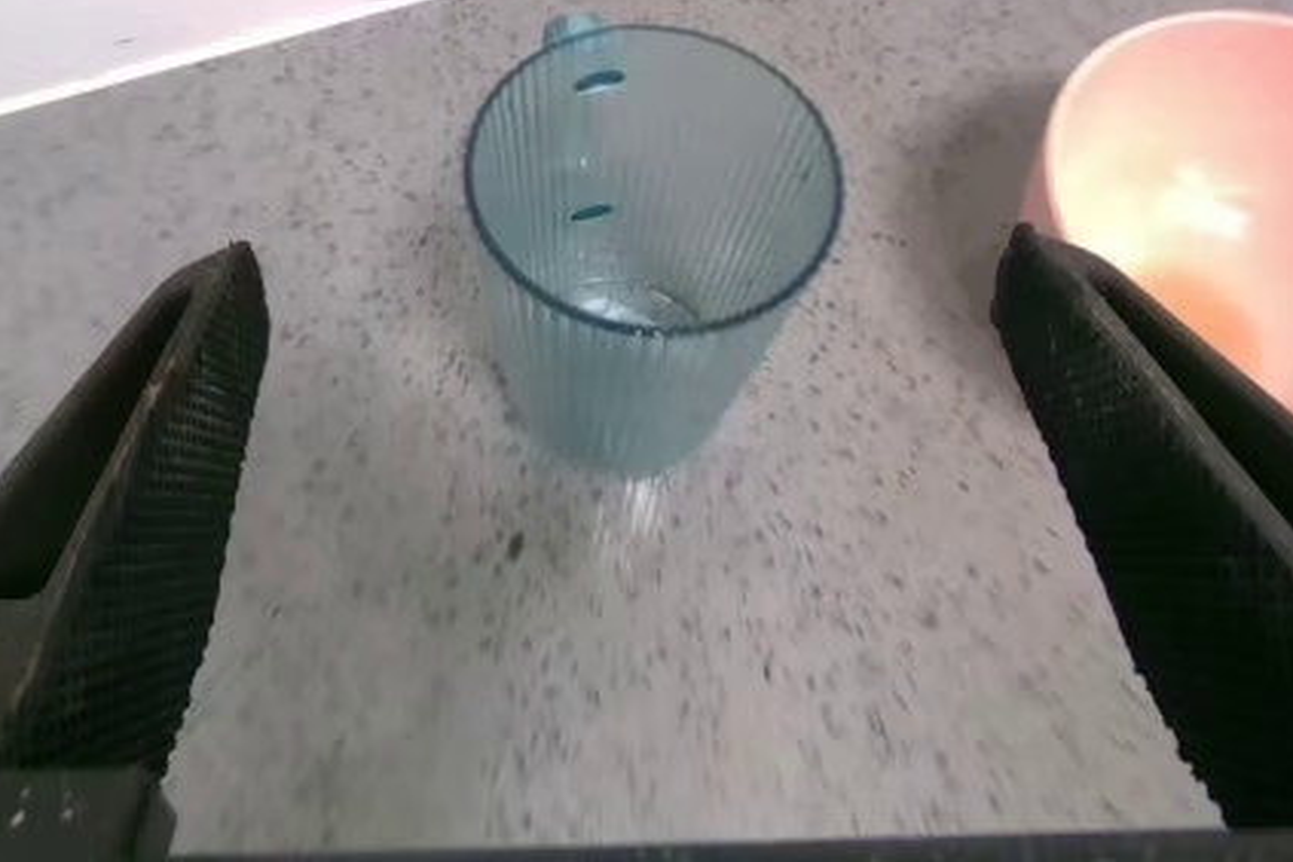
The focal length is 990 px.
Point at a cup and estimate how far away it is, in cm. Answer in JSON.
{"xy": [649, 169], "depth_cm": 27.0}
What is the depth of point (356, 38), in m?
0.375
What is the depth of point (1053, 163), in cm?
26.0
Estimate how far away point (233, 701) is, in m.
0.263
